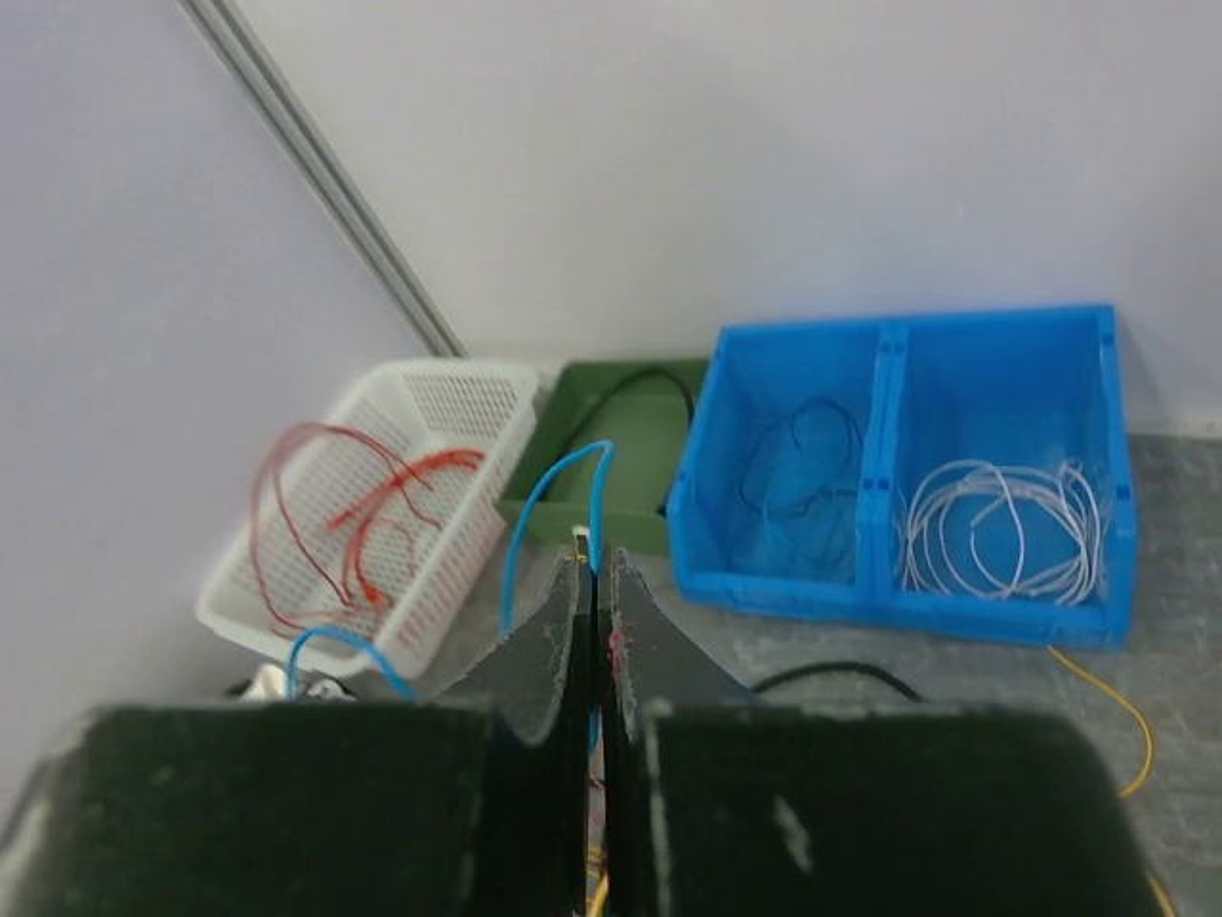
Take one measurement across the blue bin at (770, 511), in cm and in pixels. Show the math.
Physical size ≈ 24.8 cm
Opposite edges: (767, 609), (786, 323)
Apparent size = √((786 − 767)² + (609 − 323)²) = 287 px
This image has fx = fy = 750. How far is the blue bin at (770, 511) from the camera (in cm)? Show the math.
Depth = focal length × physical size ÷ apparent size = 750 × 24.8 ÷ 287 = 64.8 cm
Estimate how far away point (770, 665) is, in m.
0.585
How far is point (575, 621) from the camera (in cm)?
10.4
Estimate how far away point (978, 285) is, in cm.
58.8
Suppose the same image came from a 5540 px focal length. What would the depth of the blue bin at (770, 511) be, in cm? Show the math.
Depth = focal length × physical size ÷ apparent size = 5540 × 24.8 ÷ 287 = 478.7 cm
